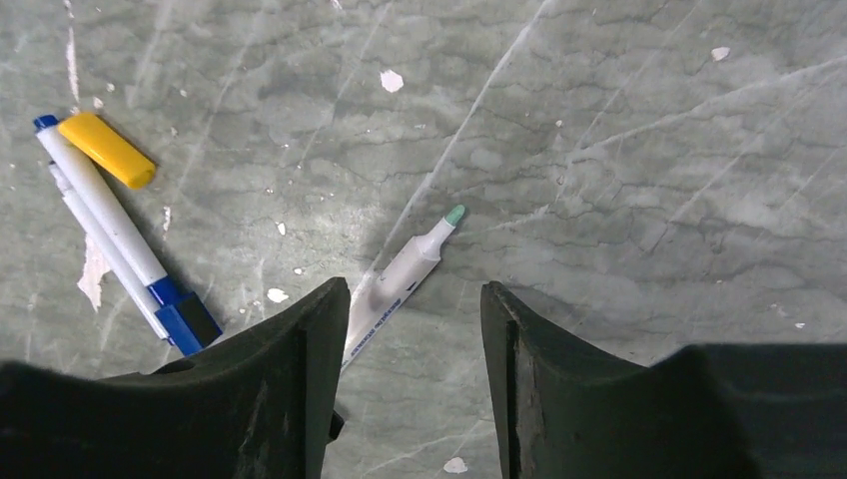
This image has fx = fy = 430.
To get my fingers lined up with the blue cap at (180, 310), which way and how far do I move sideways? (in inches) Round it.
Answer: Left 4in
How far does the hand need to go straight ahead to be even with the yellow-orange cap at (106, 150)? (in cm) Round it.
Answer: ~4cm
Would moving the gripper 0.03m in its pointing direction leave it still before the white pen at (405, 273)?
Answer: No
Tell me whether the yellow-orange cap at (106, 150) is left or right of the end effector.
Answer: Left
